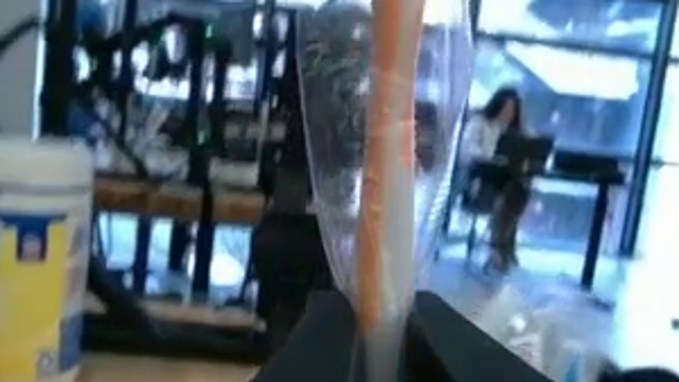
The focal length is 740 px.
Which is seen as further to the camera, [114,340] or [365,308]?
[114,340]

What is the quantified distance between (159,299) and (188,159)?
40.61 inches

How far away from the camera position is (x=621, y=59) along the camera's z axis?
4756 millimetres

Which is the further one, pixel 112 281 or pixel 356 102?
pixel 112 281

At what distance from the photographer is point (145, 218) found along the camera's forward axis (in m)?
1.701

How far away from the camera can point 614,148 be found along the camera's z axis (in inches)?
189.95

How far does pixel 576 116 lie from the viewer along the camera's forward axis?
479.5 centimetres

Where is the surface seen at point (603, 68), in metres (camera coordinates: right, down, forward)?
(1.680, -0.779, 4.763)

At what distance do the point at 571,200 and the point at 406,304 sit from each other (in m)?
4.721

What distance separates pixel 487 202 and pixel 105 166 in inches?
105.03

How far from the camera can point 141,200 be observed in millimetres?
1686

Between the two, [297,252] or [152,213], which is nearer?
[297,252]

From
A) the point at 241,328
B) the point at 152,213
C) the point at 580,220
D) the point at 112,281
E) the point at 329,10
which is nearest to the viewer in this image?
the point at 329,10

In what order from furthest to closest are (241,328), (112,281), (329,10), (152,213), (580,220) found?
(580,220), (152,213), (241,328), (112,281), (329,10)

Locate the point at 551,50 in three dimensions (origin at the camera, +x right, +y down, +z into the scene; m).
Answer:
(1.339, -0.889, 4.731)

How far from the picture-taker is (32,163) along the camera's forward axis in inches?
22.83

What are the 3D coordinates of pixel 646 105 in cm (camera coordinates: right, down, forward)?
(196.7, -55.1, 479.2)

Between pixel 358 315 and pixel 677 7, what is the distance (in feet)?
17.076

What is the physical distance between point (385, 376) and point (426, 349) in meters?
0.013

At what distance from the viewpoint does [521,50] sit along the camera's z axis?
472.3cm

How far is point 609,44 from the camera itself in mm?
4739

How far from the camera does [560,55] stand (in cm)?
473.9
